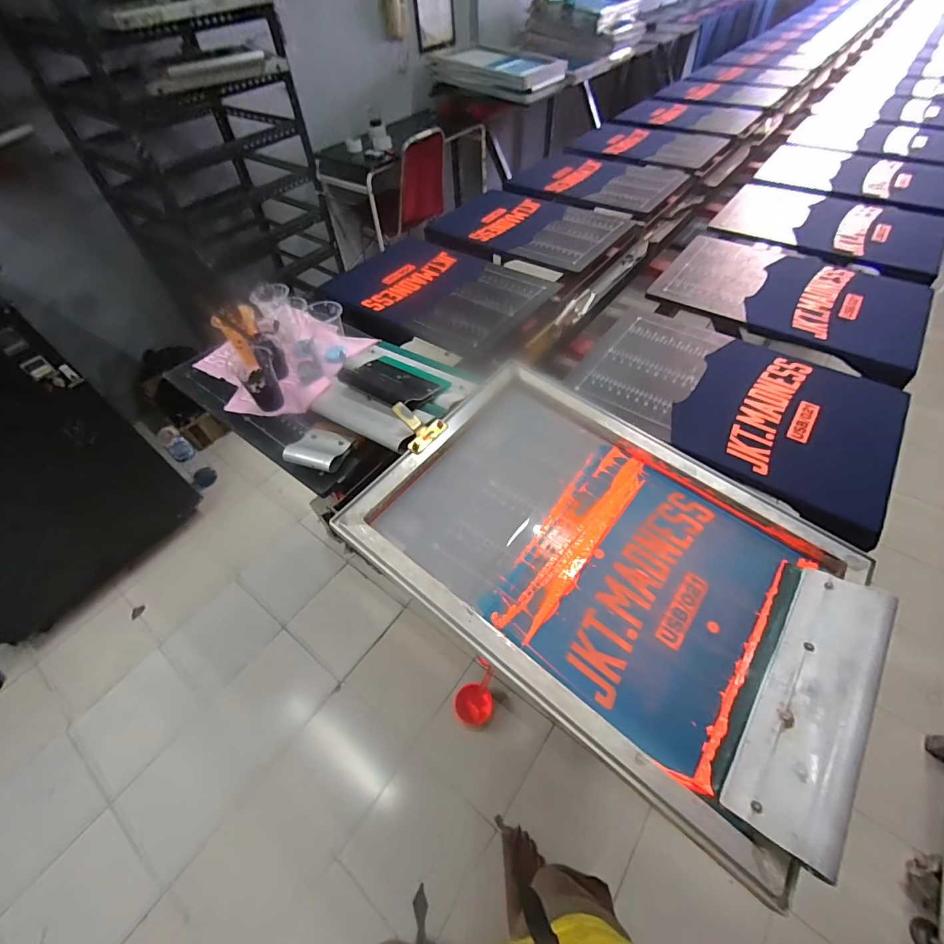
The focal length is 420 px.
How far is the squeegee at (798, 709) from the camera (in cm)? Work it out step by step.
Edge pixels: (838, 578), (778, 847)
Real span ~ 33.0 cm
Apparent span = sqrt((838 - 778)**2 + (847 - 578)**2) = 276 px
Distance = focal length * real span / apparent span = 420 * 33.0 / 276 = 50.2 cm
